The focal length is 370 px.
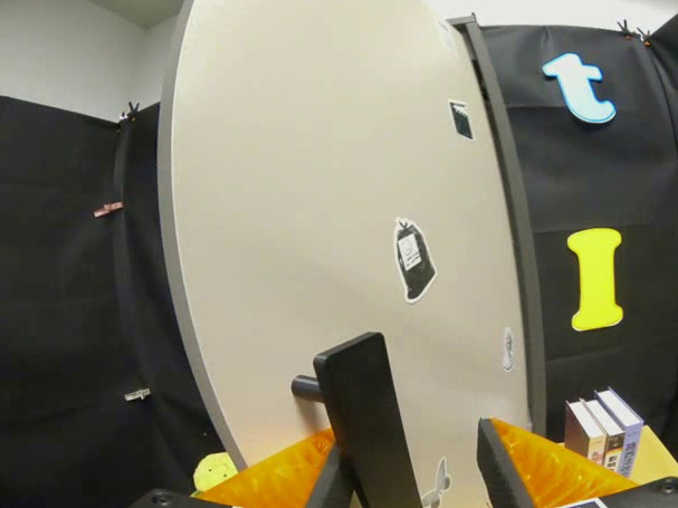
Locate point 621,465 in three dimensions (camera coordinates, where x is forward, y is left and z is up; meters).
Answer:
(0.361, -0.436, -0.399)

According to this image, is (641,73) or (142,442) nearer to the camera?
(641,73)

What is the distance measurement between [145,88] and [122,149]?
0.29m

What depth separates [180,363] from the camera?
986 millimetres

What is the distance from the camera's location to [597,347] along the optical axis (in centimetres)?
76.7

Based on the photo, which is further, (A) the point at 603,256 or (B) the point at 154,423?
(B) the point at 154,423

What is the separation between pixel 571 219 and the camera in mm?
793

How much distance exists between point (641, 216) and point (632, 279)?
0.20 metres

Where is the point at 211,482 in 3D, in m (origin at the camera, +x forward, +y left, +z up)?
(0.620, 0.315, -0.559)

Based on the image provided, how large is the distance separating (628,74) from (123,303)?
169.1 centimetres

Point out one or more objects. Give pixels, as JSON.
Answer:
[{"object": "black bar handle", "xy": [372, 448]}, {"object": "shoe cabinet door", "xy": [315, 211]}, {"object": "dark strip", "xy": [515, 208]}]

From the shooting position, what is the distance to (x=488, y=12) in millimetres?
856

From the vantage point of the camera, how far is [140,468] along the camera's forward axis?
82.4cm

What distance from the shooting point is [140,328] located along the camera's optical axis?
990 mm

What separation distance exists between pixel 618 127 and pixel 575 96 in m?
0.15

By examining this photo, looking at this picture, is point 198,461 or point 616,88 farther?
point 198,461

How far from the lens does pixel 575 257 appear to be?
795mm

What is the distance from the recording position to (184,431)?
974 mm
